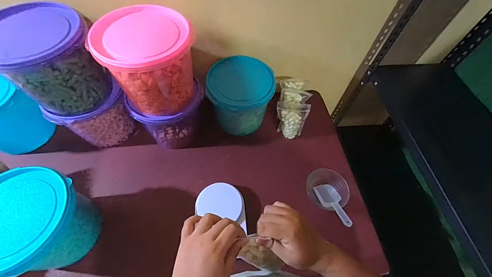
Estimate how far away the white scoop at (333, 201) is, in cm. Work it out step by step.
Opposite edges: (319, 185), (351, 226)
Actual span ≈ 14.5 cm
Span in pixels = √((351 - 319)² + (226 - 185)²) = 52 px
Focal length ≈ 220 px
Distance from the camera = focal length × actual span / span in pixels = 220 × 14.5 / 52 = 61.3 cm
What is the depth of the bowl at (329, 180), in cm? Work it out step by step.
Opposite edges: (306, 189), (349, 189)
Actual span ≈ 12.6 cm
Span in pixels = 349 - 306 = 43 px
Distance from the camera = focal length × actual span / span in pixels = 220 × 12.6 / 43 = 64.5 cm
